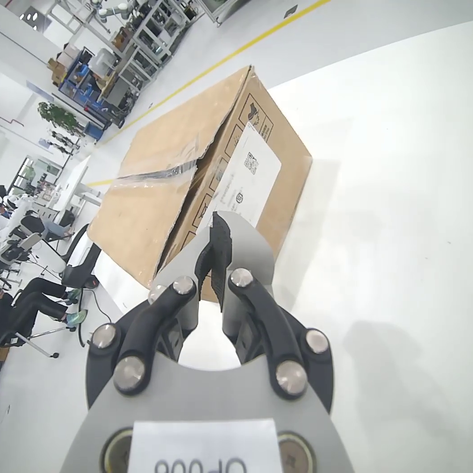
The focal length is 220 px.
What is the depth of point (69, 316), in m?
2.095
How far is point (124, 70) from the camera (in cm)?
414.6
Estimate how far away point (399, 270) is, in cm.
18.3
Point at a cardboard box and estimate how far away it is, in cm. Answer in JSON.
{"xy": [176, 174], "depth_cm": 22.6}
